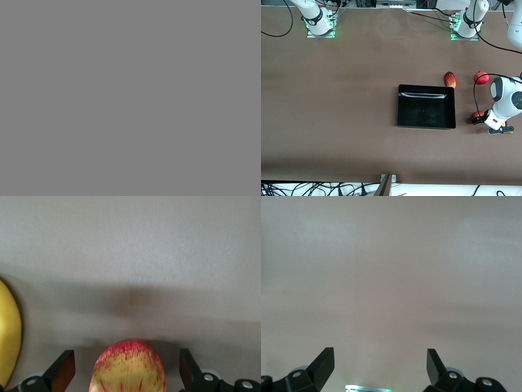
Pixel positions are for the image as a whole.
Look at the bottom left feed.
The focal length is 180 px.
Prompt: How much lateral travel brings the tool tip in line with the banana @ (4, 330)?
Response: 116 millimetres left

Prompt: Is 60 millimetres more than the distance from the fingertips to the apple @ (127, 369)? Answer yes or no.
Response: Yes

